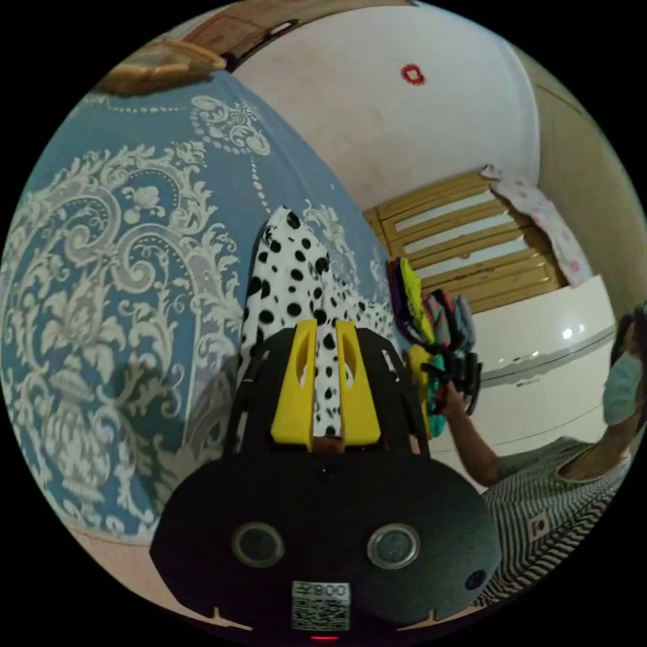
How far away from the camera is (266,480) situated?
0.143 ft

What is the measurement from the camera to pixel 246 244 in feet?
0.784

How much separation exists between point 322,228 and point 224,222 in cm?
28.1

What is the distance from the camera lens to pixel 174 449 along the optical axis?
0.114 m

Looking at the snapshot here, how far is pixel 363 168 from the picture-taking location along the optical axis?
1.766 m

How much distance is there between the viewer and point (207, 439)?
0.472ft

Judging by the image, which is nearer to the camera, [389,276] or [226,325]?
[226,325]

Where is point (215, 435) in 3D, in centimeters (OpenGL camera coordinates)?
(-11.0, -10.5, -15.1)

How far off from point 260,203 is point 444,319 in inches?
50.25

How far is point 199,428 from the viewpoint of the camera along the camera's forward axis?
0.141 m

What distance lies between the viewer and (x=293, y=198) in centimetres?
36.0

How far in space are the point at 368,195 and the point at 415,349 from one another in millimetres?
2377

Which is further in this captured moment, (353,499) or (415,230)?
(415,230)

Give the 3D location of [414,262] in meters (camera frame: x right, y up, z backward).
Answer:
(0.977, 0.737, -1.885)

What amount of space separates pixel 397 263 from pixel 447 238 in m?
1.434

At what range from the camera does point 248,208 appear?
250 millimetres

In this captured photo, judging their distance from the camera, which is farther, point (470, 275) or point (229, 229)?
point (470, 275)

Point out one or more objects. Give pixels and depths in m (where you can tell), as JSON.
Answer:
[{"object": "polka dot shirt", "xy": [291, 283], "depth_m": 0.283}, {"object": "blue patterned bed", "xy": [114, 269]}]
